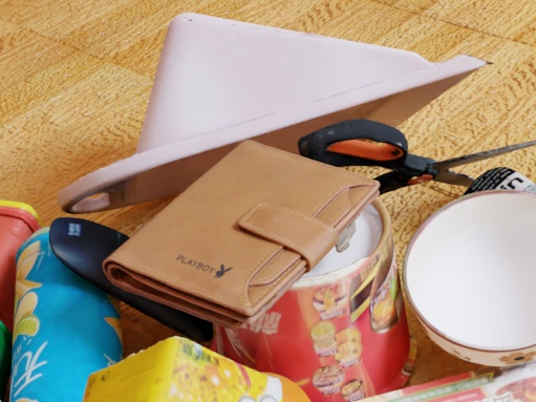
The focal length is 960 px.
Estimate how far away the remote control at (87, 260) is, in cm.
62.4
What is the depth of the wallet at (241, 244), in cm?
54.5
